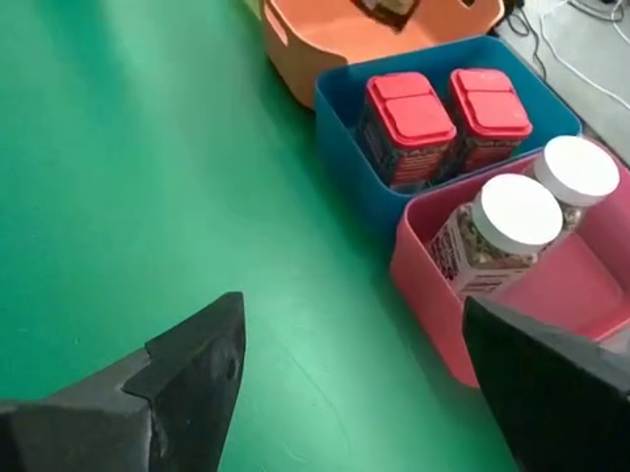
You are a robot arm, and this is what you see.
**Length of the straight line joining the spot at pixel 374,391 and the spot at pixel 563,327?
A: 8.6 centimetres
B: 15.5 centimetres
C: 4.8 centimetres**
B

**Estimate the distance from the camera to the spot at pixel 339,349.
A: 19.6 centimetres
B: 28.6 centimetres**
B

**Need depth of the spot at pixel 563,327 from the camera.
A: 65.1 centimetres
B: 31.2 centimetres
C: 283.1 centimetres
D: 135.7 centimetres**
B

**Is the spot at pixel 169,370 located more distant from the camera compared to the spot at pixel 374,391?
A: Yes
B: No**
B

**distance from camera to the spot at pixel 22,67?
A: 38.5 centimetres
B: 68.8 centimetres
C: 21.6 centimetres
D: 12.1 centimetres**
A

